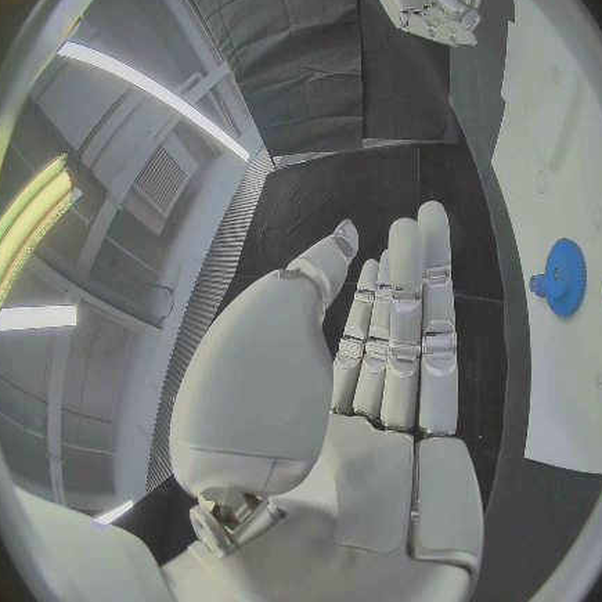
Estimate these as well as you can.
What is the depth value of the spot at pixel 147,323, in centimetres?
I'd say 136.9 cm.
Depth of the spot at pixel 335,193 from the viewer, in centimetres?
It's 105.9 cm away.
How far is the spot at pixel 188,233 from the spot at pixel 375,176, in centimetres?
About 172.7 cm apart.
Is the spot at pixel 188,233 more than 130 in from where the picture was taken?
no
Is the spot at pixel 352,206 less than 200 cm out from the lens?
yes
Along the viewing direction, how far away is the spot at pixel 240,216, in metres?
About 1.427 m from the camera.
